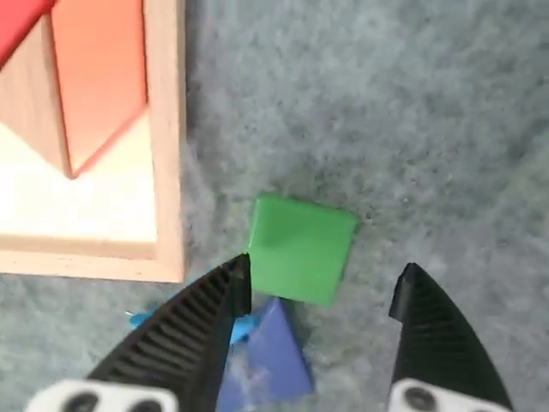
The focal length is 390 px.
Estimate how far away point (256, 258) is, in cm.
13.8
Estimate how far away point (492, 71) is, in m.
0.120
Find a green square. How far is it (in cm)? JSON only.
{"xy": [300, 239], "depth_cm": 13.4}
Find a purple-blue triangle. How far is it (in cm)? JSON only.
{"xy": [269, 373], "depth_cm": 15.9}
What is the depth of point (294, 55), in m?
0.121
